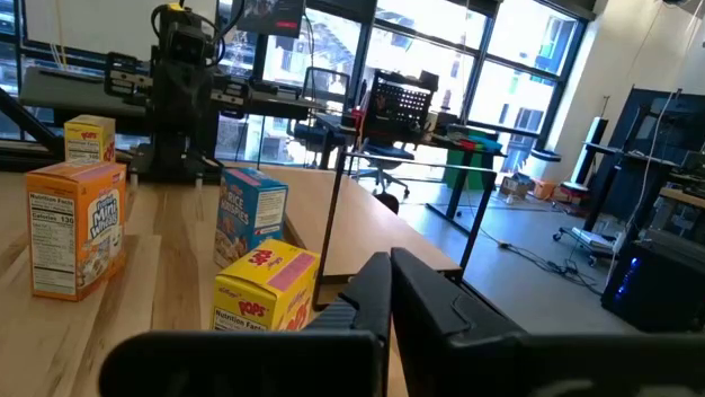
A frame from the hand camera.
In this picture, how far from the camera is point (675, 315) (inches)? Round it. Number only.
82
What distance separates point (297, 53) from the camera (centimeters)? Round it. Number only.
335
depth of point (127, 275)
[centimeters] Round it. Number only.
40
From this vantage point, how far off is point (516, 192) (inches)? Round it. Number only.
190
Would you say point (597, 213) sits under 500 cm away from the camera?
Yes
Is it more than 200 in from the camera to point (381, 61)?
No
